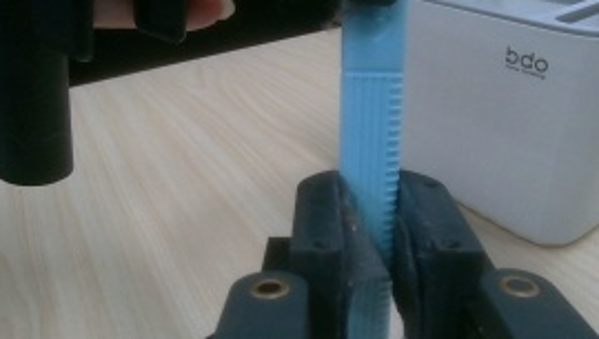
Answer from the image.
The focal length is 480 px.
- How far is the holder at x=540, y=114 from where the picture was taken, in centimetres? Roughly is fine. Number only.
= 21
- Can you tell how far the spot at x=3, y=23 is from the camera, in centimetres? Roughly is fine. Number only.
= 15
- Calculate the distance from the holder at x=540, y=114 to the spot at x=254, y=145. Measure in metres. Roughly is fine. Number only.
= 0.20
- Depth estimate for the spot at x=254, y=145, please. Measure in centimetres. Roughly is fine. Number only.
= 35
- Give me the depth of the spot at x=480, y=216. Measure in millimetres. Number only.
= 266
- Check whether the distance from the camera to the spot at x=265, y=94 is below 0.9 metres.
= yes
